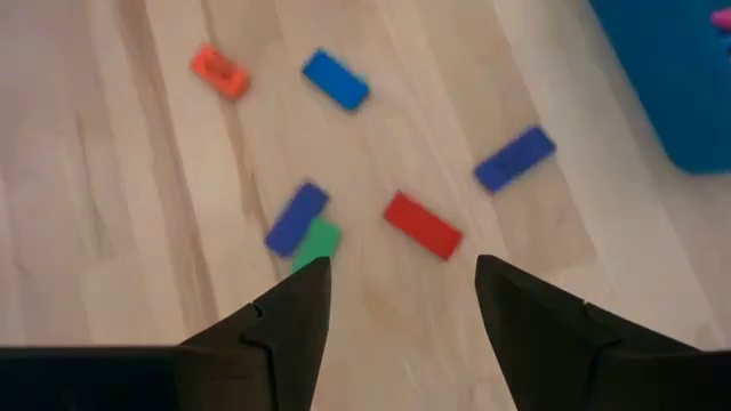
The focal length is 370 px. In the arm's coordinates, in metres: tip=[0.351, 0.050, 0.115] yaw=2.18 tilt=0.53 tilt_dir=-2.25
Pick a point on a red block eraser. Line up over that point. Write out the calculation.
Red block eraser: pixel (438, 235)
Going straight down, the gripper lands at: (415, 266)
Offset right in the image ≈ 0.014 m
Offset up in the image ≈ 0.018 m
Image right, in the arm's axes = (cos(yaw), sin(yaw)) = (cos(2.18), sin(2.18)) = (-0.572, 0.820)
Image up, in the arm's axes = (-sin(yaw), cos(yaw)) = (-0.820, -0.572)
Move = offset right × image right + offset up × image up = 0.014 × (-0.572, 0.820) + 0.018 × (-0.820, -0.572) = (-0.023, 0.001) m
New position = tip + move = (0.351, 0.050) + (-0.023, 0.001) = (0.328, 0.051) m
Distance to move = √((-0.023)² + 0.001²) = 0.023 m
Already lined up (within 0.02 m)? 0.023 ≥ 0.02, so no
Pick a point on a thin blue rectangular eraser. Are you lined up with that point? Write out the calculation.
Thin blue rectangular eraser: pixel (344, 86)
Going straight down, the gripper lands at: (415, 266)
Offset right in the image ≈ -0.045 m
Offset up in the image ≈ 0.117 m
Image right, in the arm's axes = (cos(yaw), sin(yaw)) = (cos(2.18), sin(2.18)) = (-0.572, 0.820)
Image up, in the arm's axes = (-sin(yaw), cos(yaw)) = (-0.820, -0.572)
Move = offset right × image right + offset up × image up = -0.045 × (-0.572, 0.820) + 0.117 × (-0.820, -0.572) = (-0.070, -0.104) m
New position = tip + move = (0.351, 0.050) + (-0.070, -0.104) = (0.281, -0.054) m
Distance to move = √((-0.070)² + (-0.104)²) = 0.125 m
Lined up (within 0.02 m)? 0.125 ≥ 0.02, so no
